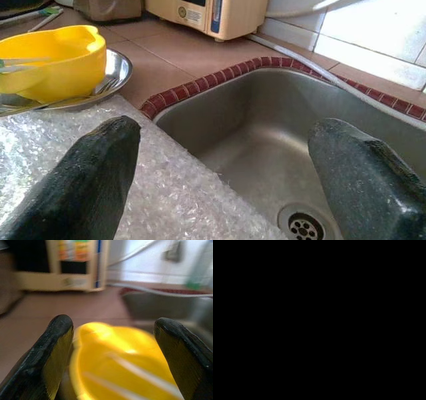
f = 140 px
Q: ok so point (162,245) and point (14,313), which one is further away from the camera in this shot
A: I'd go with point (162,245).
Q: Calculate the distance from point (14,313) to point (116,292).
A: Close to 0.290 m.
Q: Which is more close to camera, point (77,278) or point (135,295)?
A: Point (77,278) is in front.
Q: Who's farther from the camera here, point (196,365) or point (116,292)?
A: Point (116,292) is farther.
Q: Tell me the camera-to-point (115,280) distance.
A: 0.534 m.
